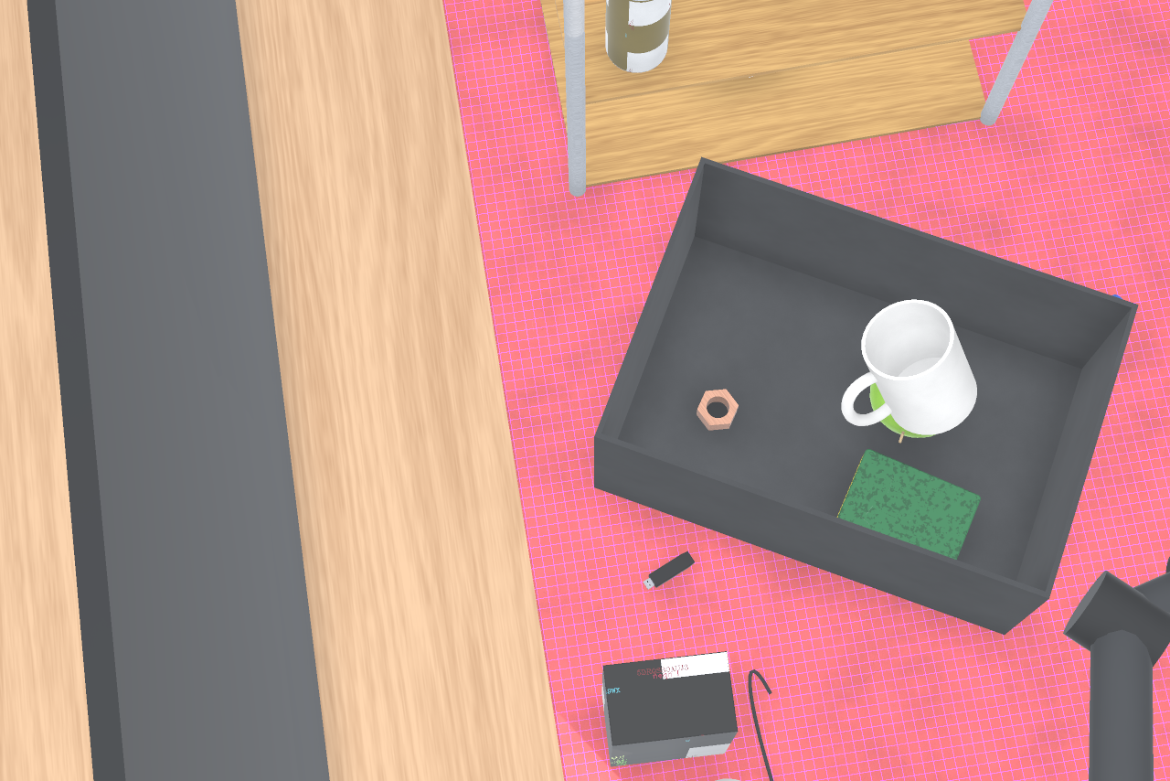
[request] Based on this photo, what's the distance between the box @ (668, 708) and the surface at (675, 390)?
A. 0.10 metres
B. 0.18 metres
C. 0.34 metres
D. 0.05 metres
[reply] C. 0.34 metres
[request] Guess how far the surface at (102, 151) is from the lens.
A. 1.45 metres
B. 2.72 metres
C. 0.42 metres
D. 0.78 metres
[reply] A. 1.45 metres
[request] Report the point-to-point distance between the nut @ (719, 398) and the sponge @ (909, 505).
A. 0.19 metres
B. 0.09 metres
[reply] A. 0.19 metres
